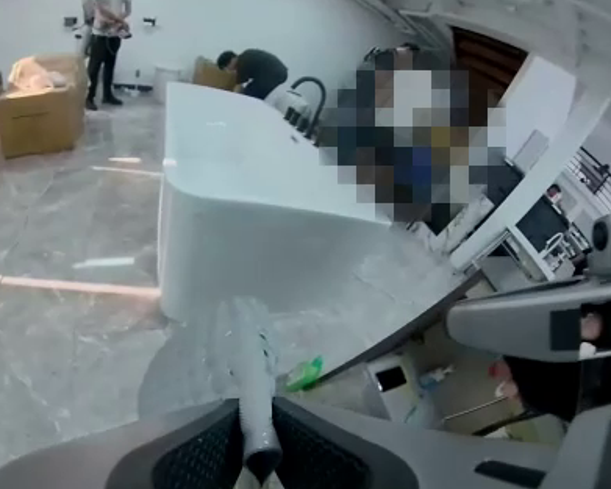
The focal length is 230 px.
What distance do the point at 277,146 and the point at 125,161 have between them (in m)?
1.079

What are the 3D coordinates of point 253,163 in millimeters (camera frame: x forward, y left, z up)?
(1482, 316, 529)

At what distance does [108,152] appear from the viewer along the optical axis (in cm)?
135.8

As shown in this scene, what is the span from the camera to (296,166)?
3.874ft

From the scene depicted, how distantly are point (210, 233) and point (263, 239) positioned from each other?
149 mm

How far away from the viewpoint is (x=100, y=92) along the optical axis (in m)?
1.935

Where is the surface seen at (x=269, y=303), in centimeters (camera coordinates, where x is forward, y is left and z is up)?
(91.1, 14.0, -23.6)

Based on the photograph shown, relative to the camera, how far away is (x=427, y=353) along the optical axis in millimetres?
844

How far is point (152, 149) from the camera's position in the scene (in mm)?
1609

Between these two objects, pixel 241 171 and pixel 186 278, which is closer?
pixel 186 278

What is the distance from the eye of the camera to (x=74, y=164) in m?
1.105

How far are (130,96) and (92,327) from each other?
341.0cm

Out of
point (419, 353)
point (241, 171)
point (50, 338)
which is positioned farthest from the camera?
point (241, 171)

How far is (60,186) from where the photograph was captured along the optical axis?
0.928 metres

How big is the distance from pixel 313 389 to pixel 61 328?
3.183 ft

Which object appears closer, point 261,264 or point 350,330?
point 261,264

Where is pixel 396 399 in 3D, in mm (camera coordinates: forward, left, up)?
(719, -341, -525)

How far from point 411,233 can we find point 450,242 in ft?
1.402

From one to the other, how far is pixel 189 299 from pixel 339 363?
702mm

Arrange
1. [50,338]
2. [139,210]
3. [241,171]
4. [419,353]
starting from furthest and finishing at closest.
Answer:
[241,171] > [139,210] > [419,353] > [50,338]

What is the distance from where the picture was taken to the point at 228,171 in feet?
4.929

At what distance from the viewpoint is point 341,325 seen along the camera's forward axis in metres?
1.142

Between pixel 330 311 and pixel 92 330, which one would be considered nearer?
pixel 92 330
